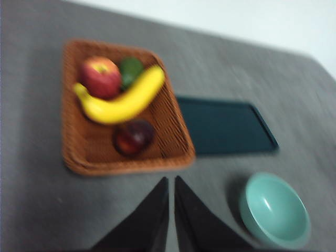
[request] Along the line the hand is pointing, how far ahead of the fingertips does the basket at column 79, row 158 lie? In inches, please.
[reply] ~6.8 inches.
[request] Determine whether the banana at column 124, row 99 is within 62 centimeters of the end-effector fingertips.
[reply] Yes.
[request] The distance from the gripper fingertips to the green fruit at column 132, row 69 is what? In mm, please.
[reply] ~372 millimeters.
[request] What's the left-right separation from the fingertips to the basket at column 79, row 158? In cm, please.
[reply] 12.2 centimeters left.
